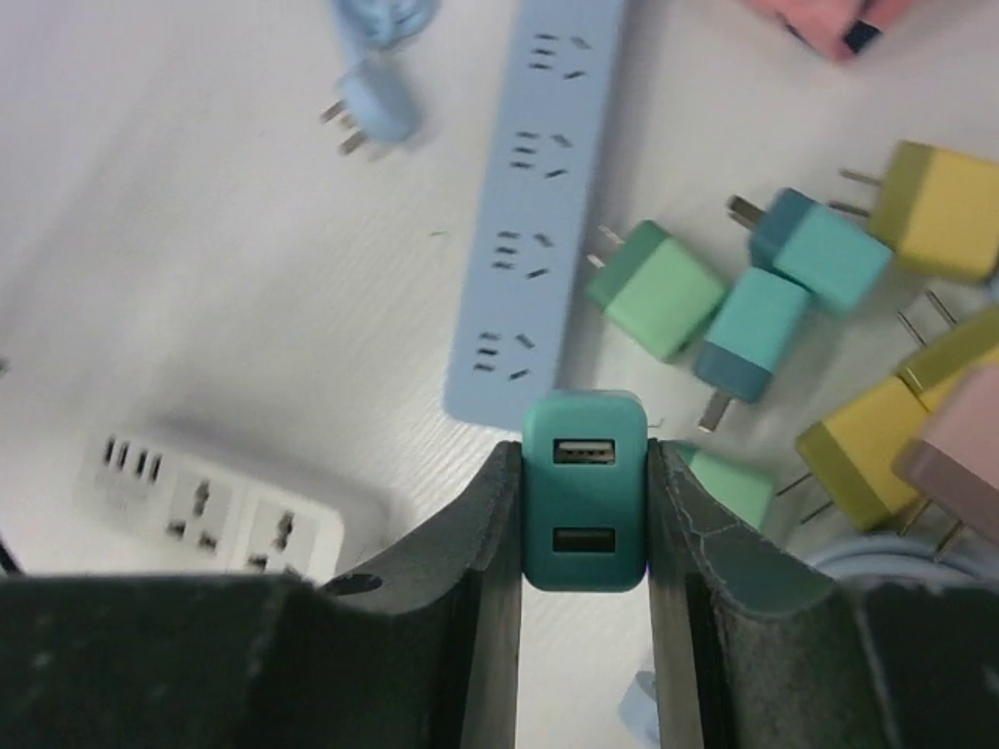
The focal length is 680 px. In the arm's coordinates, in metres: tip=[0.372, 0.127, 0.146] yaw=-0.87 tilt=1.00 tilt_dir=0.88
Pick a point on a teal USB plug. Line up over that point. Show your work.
Teal USB plug: pixel (587, 517)
Where the gripper would land: (587, 452)
Offset right in the image ≈ 0.005 m
Offset up in the image ≈ -0.012 m
Image right, in the arm's axes = (cos(yaw), sin(yaw)) = (cos(-0.87), sin(-0.87)) = (0.645, -0.764)
Image up, in the arm's axes = (-sin(yaw), cos(yaw)) = (0.764, 0.645)
Move = offset right × image right + offset up × image up = 0.005 × (0.645, -0.764) + (-0.012) × (0.764, 0.645) = (-0.006, -0.012) m
Target = tip + move = (0.372, 0.127) + (-0.006, -0.012) = (0.366, 0.115) m
Length of the move = √((-0.006)² + (-0.012)²) = 0.013 m
Already lined up (within 0.02 m)? 0.013 < 0.02, so yes
